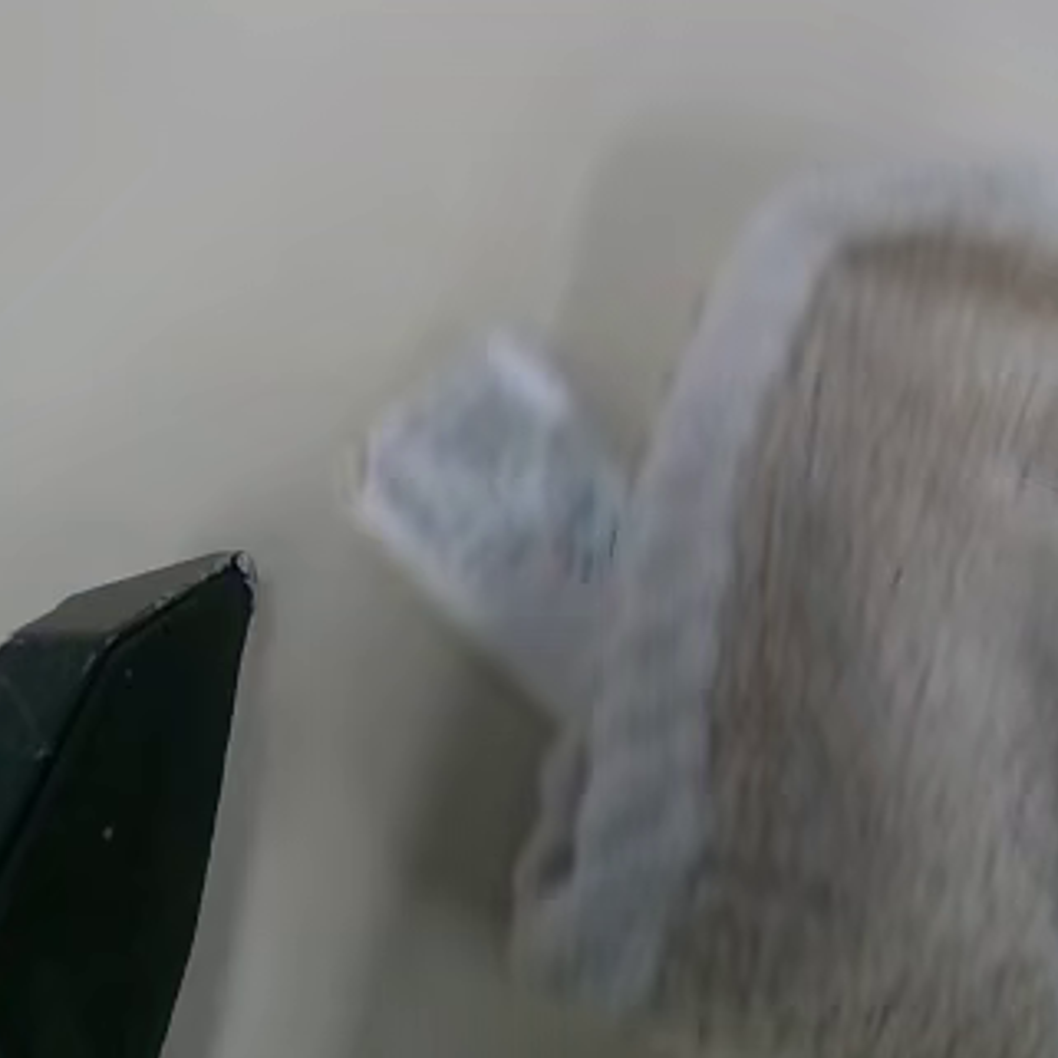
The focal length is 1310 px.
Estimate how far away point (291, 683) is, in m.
0.11
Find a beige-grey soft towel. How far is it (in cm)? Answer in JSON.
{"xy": [861, 842], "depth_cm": 10.8}
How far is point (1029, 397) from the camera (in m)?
0.13
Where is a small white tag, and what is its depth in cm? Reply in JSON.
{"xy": [496, 489], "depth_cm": 12.1}
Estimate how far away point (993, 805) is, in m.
0.11
